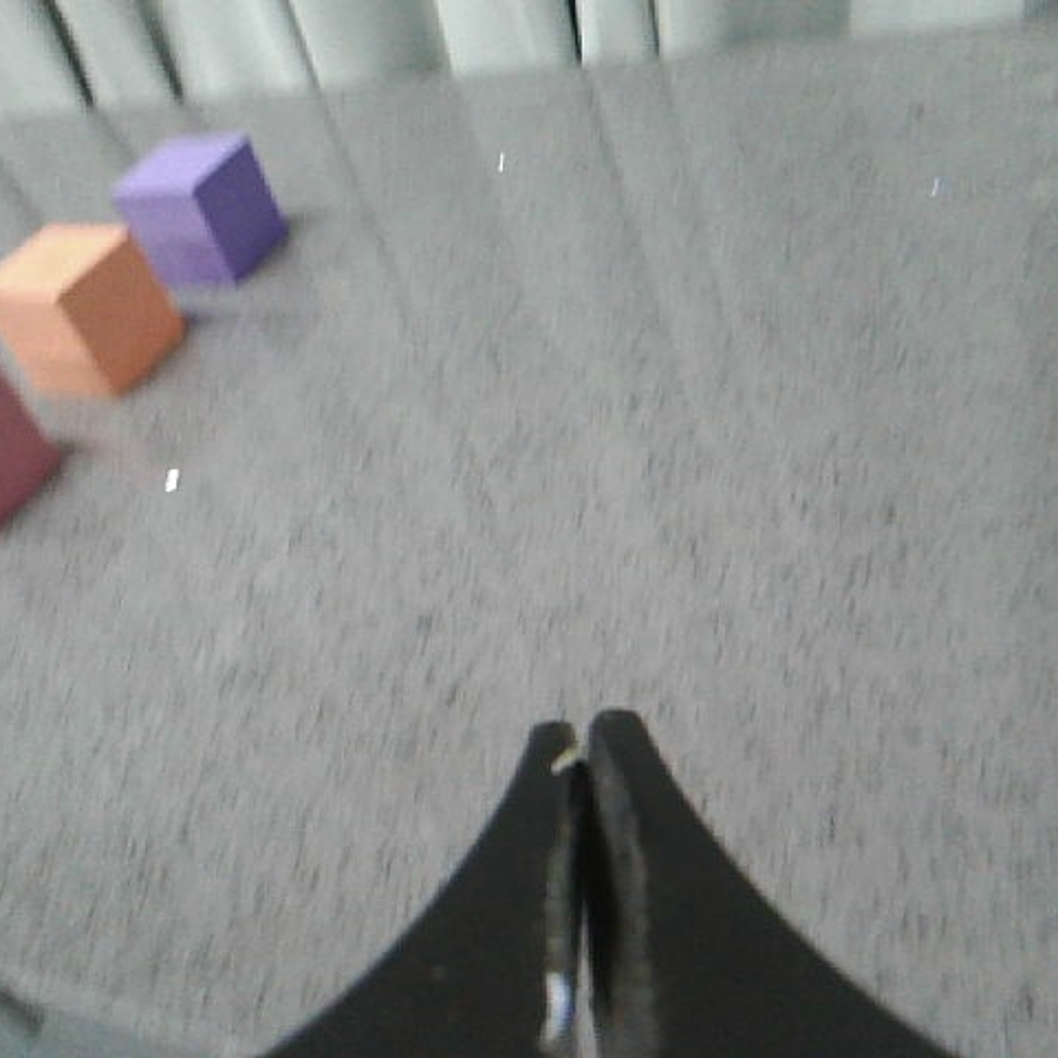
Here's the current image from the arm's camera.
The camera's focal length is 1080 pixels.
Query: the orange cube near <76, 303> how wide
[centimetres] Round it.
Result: 8
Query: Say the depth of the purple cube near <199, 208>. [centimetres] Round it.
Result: 59
